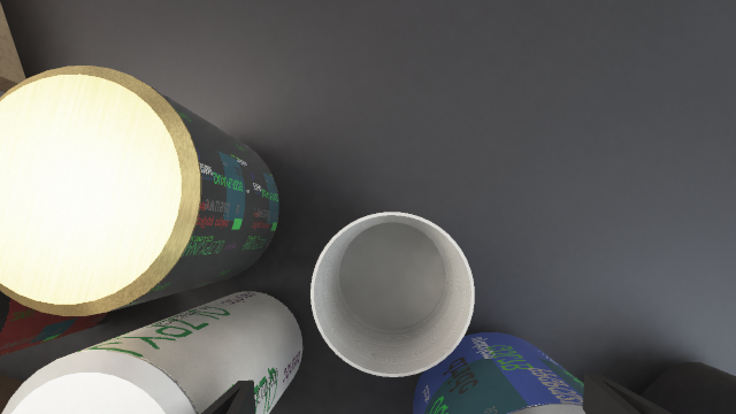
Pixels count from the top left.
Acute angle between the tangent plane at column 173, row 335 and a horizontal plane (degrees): 90
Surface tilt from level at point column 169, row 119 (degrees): 45
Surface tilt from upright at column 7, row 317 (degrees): 1
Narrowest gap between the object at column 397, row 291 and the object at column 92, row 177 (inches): 1.3
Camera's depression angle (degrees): 86
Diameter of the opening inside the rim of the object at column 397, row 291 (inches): 2.1
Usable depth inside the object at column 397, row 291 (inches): 3.0
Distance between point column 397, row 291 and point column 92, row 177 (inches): 5.7
